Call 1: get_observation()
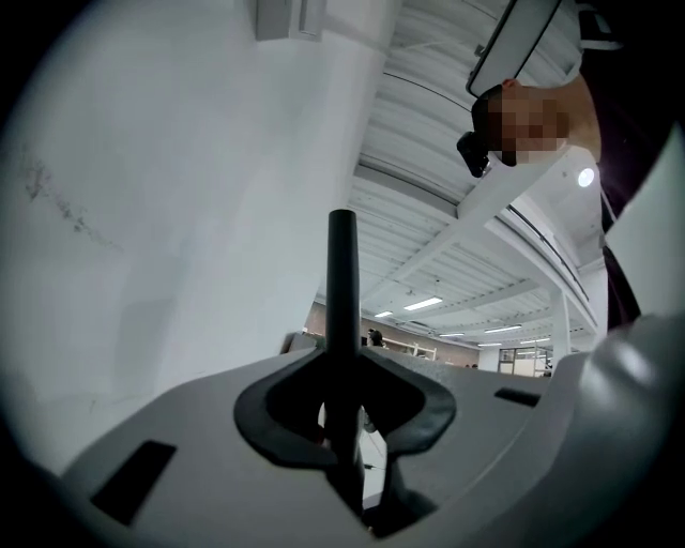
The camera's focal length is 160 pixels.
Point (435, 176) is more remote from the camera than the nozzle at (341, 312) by 119.0 centimetres.
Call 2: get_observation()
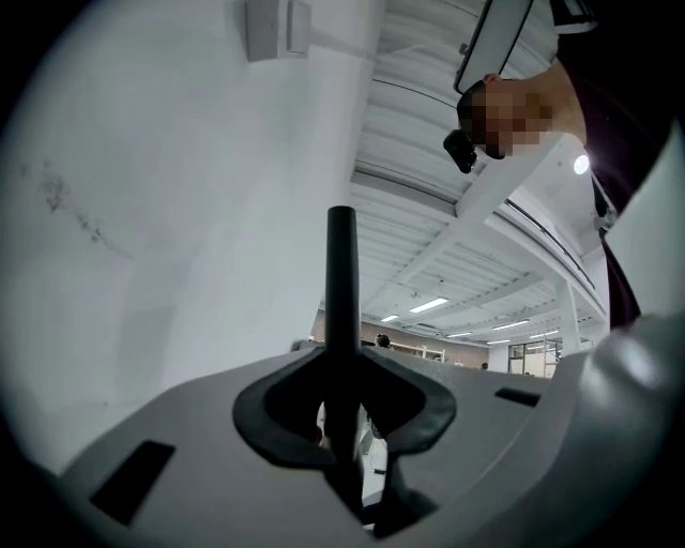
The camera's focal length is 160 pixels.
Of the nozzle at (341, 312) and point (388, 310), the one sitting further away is point (388, 310).
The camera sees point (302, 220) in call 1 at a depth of 53.5 centimetres.
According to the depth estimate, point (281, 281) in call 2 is 49.8 centimetres from the camera.
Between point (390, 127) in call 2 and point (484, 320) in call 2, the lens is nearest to point (390, 127) in call 2.
